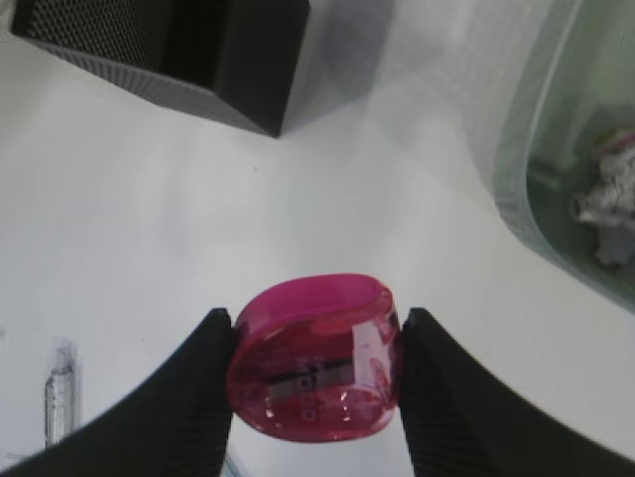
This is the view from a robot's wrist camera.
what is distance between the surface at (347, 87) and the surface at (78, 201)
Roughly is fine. 16 cm
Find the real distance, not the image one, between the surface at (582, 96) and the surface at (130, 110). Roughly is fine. 24 cm
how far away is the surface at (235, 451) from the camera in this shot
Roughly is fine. 27 cm
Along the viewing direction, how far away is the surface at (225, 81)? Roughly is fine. 16 cm
